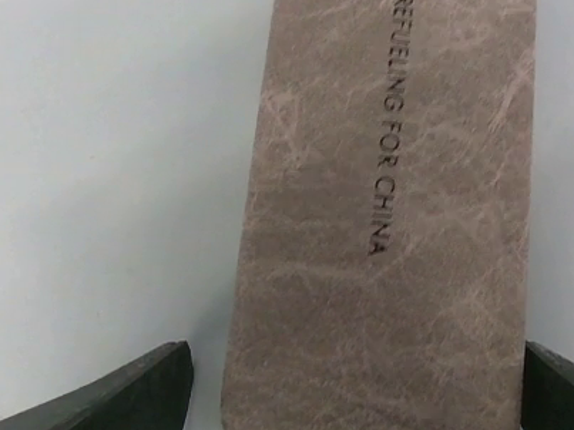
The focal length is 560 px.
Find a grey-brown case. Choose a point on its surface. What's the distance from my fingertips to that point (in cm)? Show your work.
Where the fingertips would meet: at (349, 354), depth: about 14.9 cm
Grey-brown case: at (378, 345), depth: about 12.2 cm
Forward = object depth - fingertip depth = 12.2 - 14.9 = -2.7 cm
Right of the fingertips: about 0.6 cm
Down from the fingertips: about -0.5 cm
Total distance = sqrt(forward^2 + right^2 + down^2) = sqrt((-2.7)^2 + 0.6^2 + (-0.5)^2) = 2.8 cm
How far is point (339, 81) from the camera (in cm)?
13.3
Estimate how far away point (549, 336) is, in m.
0.156
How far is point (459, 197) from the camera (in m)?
0.128
